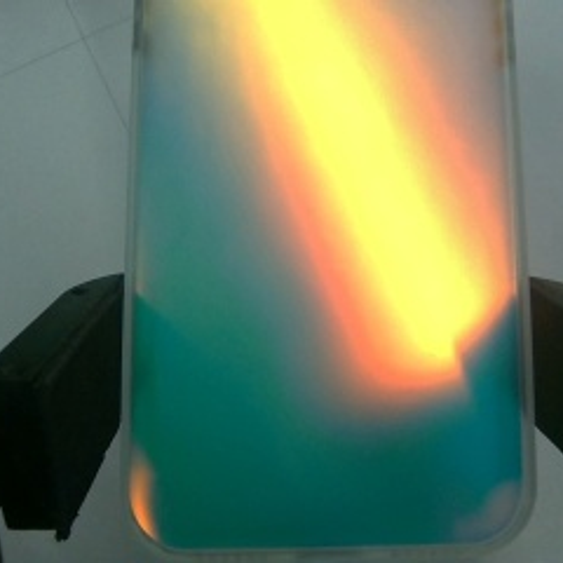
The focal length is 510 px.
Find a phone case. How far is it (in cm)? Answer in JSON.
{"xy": [329, 418], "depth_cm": 7.9}
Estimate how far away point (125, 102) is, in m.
0.189
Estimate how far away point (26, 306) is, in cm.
16.9
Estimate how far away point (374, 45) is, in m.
0.085
